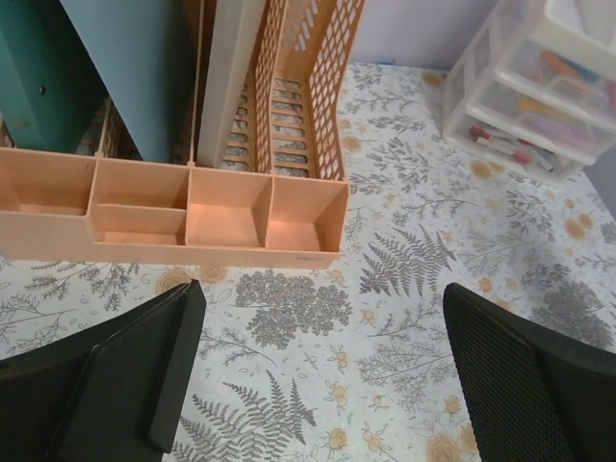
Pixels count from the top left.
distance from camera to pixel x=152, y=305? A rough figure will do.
12 cm.
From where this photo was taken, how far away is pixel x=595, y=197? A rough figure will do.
71 cm.
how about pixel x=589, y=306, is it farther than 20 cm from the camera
Yes.
